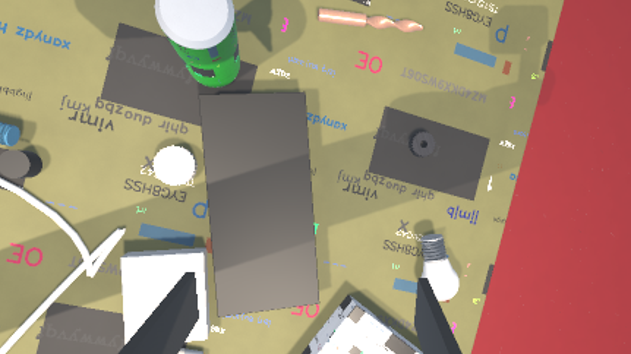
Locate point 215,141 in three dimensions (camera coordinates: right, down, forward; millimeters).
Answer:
(-95, -34, 365)

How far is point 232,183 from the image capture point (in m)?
0.368

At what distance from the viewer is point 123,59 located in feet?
1.262

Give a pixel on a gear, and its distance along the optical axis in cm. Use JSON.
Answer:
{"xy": [426, 144], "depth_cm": 43.0}

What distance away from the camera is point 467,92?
446 mm

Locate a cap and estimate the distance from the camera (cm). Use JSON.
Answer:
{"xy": [174, 166], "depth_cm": 37.7}

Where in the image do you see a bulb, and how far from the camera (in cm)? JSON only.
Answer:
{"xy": [438, 268], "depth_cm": 40.6}

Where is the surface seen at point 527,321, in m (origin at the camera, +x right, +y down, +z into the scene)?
(0.814, 0.554, 1.395)

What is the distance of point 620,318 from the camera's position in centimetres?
146.4

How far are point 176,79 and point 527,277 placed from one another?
1.459m

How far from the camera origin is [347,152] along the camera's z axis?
1.388ft

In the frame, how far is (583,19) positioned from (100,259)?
173.1cm

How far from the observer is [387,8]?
0.428 metres

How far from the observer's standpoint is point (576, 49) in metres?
1.405

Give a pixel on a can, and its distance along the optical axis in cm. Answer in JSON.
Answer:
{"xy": [199, 27], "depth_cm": 26.7}

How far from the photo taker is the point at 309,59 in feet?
1.360

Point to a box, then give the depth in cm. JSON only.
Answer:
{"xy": [259, 201], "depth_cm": 37.2}

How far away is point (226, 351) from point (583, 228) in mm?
1532

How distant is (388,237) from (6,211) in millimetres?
389
